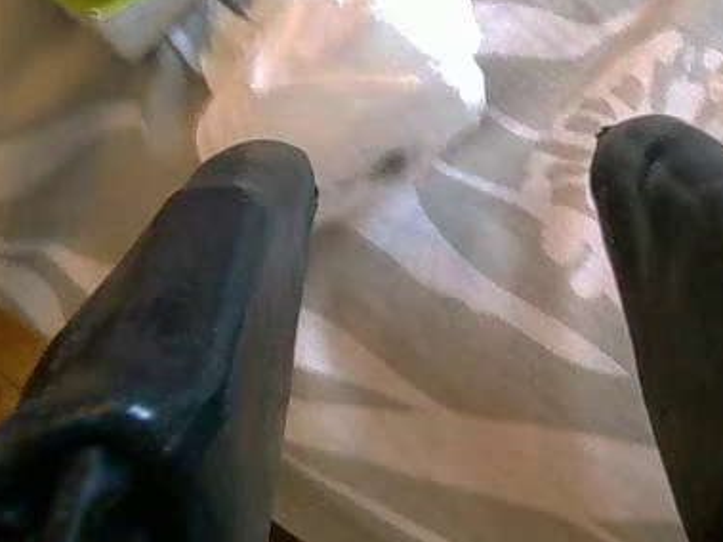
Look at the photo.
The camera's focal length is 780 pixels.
[request] Can you estimate how far point (392, 273) is from point (590, 373)? Measure in centimeters.
[reply] About 4.2 cm
[request] Guess how far point (514, 63) is from the lens. Measure in centimeters.
[reply] About 14.4 cm
[request] What's the distance from my viewpoint to point (590, 373)? Measure in centimeters.
[reply] About 14.1 cm
